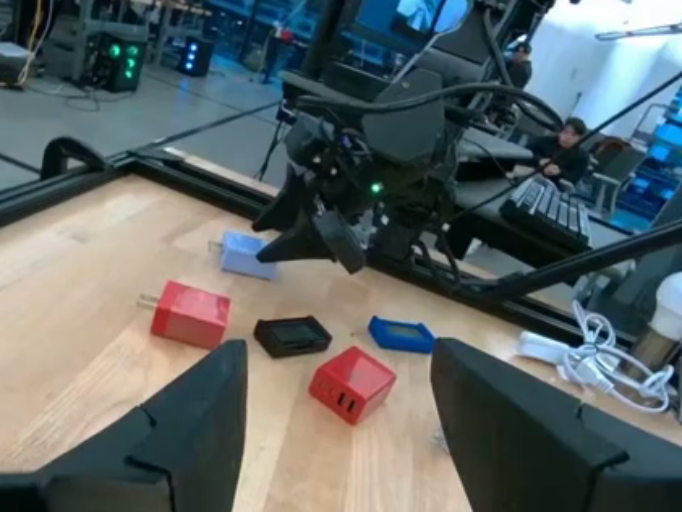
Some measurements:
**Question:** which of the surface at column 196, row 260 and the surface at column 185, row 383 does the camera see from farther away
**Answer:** surface at column 196, row 260

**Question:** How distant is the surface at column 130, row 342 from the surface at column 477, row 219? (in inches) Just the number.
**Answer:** 28.1

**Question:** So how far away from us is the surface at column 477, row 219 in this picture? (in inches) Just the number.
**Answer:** 37.7

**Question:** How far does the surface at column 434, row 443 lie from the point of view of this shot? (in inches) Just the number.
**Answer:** 16.2

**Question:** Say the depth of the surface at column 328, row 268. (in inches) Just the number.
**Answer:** 25.4

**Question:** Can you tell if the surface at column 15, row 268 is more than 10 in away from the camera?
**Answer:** Yes

